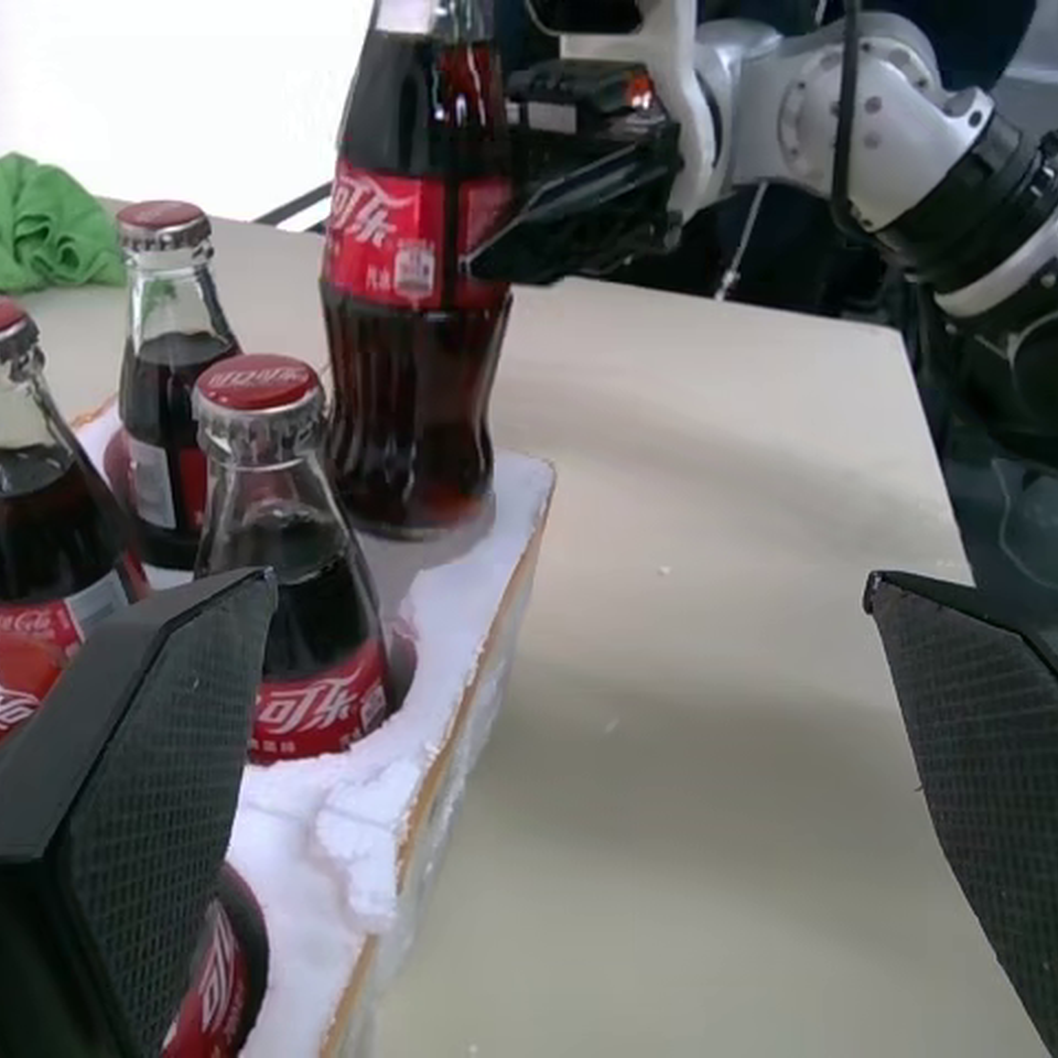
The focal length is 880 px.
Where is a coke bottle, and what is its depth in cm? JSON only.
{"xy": [177, 329], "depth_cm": 28.3}
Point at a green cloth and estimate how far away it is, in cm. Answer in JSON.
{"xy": [12, 230], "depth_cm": 63.9}
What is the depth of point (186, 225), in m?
0.266
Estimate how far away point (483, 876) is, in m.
0.297
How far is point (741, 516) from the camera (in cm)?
47.7
